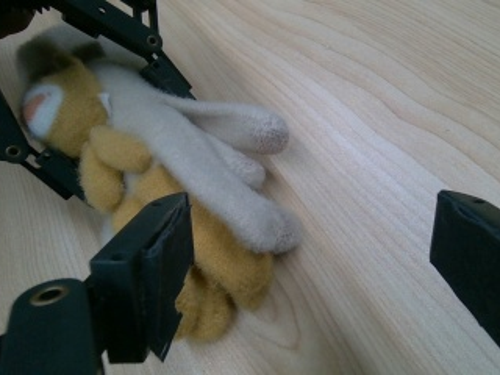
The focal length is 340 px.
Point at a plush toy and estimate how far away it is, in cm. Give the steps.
Pixel: (152, 141)
Edges: (97, 208), (242, 105)
Size in pixels = sqrt((242 - 97)^2 + (208 - 105)^2) = 178 px
Physical size ≈ 7.8 cm
Distance = focal length * physical size / size in pixels = 340 * 7.8 / 178 = 14.9 cm
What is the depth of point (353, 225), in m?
0.15
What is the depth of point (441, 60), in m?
0.20
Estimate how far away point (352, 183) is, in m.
0.17
